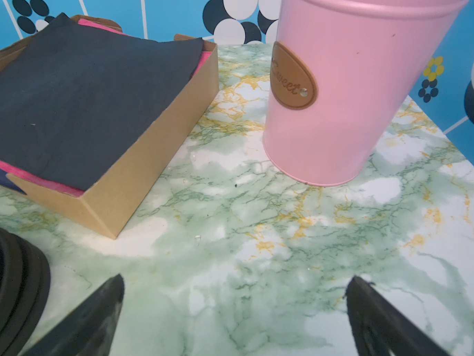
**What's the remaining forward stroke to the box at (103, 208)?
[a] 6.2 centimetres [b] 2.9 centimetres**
a

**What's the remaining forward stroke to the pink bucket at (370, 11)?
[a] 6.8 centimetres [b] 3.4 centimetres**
a

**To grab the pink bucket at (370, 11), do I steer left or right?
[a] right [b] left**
a

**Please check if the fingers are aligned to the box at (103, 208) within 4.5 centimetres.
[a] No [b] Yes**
a

